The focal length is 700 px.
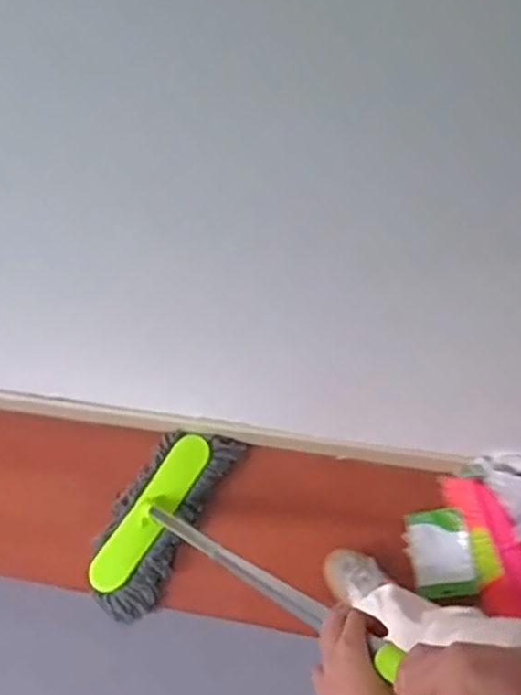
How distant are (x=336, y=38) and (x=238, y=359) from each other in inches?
28.97

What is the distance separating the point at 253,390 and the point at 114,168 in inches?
21.48

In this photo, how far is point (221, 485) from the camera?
151.3cm

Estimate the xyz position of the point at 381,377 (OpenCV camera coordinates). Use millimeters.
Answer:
(239, 59, 1354)

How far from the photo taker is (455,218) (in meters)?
0.996

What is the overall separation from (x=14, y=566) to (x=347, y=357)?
846 mm

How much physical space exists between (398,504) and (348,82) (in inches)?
35.36

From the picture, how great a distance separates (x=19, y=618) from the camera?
1523mm

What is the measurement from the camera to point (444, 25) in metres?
0.812

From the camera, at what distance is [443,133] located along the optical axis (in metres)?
0.906

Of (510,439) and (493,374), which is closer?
(493,374)

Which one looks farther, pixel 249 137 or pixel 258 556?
pixel 258 556

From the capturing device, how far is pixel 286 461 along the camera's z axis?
1521 millimetres

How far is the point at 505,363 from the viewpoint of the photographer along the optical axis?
1173 mm

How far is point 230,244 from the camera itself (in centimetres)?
128.0

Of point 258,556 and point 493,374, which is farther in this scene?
point 258,556

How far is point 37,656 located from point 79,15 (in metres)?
1.251

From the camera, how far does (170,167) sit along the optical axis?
3.952ft

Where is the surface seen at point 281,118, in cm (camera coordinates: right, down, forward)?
(3.2, -34.2, 104.6)

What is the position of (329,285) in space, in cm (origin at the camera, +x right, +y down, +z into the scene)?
(12.5, -11.1, 125.0)

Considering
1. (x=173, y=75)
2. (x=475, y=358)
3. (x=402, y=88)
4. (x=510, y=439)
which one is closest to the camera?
(x=402, y=88)

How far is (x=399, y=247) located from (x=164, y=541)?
31.02 inches

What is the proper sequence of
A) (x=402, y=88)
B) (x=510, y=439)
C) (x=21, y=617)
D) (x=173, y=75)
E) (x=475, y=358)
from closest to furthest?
(x=402, y=88)
(x=173, y=75)
(x=475, y=358)
(x=510, y=439)
(x=21, y=617)
